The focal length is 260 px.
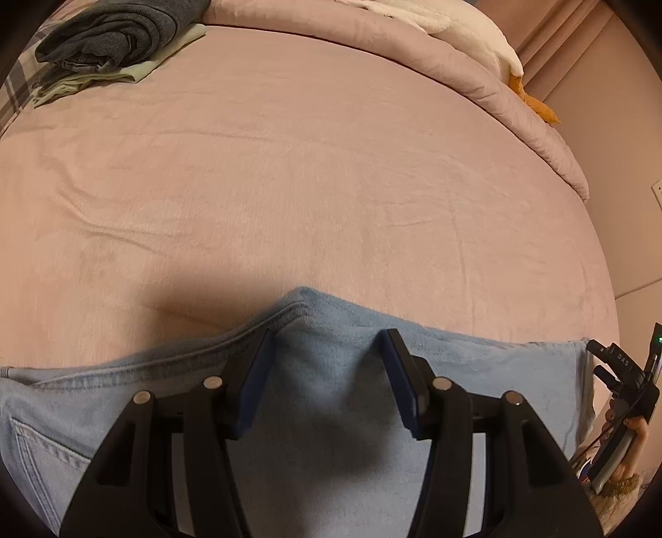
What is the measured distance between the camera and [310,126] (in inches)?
7.62

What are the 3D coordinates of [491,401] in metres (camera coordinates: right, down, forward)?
(0.056, 0.047, 0.067)

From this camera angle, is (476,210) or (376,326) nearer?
(376,326)

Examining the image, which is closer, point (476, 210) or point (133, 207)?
point (133, 207)

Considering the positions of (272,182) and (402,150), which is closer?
(272,182)

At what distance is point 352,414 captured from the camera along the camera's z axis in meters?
0.110

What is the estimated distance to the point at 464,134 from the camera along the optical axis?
0.297 metres

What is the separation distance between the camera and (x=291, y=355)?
113mm

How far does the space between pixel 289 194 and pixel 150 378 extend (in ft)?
0.442

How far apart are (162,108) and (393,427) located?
299mm

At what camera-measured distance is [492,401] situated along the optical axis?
2.64 inches

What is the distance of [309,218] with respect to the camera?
157mm

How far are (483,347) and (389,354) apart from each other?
0.301 feet

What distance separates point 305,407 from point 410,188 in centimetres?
18.2

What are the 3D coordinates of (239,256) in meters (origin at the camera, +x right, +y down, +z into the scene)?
(-0.051, -0.007, 0.134)

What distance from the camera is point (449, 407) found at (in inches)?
2.47

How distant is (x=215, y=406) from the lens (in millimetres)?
64
